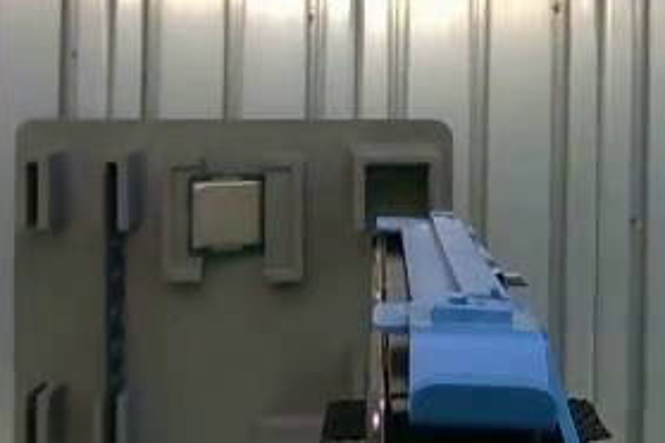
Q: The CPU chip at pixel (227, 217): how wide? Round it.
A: 3 cm
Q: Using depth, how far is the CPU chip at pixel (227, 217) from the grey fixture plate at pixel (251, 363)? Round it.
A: 7 cm
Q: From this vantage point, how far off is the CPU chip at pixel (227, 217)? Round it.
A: 44 cm
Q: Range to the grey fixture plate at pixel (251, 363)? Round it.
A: 45 cm
